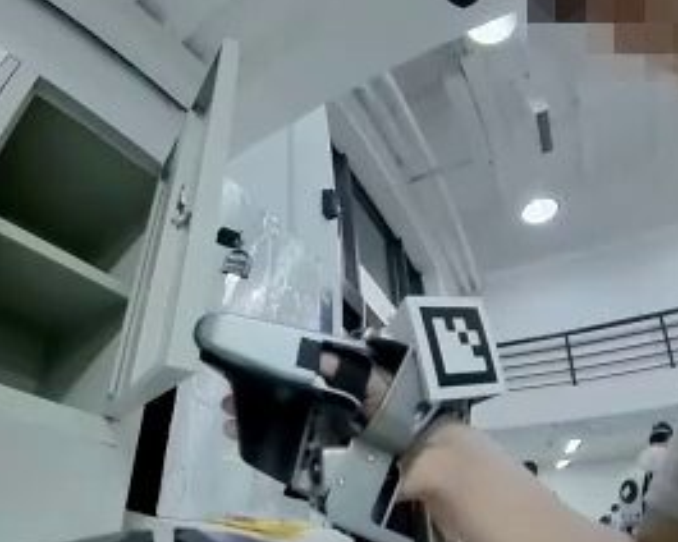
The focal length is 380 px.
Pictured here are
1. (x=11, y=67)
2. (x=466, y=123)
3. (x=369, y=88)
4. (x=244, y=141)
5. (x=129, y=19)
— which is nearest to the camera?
(x=11, y=67)

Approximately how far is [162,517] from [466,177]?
5.615m

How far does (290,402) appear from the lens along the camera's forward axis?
0.256m

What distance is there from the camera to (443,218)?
5.779 m

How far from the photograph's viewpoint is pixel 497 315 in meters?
6.636

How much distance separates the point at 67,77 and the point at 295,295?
3.228 ft

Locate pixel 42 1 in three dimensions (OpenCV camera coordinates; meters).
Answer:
(-0.877, -1.010, 0.974)

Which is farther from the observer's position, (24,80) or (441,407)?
(24,80)

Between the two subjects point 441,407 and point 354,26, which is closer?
point 441,407

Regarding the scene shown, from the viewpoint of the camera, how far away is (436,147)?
200.48 inches

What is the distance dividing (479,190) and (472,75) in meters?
1.646

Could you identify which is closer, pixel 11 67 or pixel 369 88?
pixel 11 67

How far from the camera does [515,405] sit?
5771mm

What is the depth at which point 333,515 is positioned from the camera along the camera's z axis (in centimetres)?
20.0

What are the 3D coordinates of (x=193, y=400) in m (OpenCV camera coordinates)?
(-0.211, 0.196, 0.537)

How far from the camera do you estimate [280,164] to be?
2.147m

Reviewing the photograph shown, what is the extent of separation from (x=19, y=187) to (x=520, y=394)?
6483mm

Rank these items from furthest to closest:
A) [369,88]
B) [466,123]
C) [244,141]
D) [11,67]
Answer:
[466,123] > [369,88] > [244,141] > [11,67]

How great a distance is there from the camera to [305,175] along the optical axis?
2425 millimetres

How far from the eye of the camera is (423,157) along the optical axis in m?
4.921

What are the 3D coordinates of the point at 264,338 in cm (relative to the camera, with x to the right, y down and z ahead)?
(-4.2, 3.9, 22.4)

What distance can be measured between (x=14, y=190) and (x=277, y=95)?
3.531ft

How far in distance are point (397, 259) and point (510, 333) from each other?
2.333m
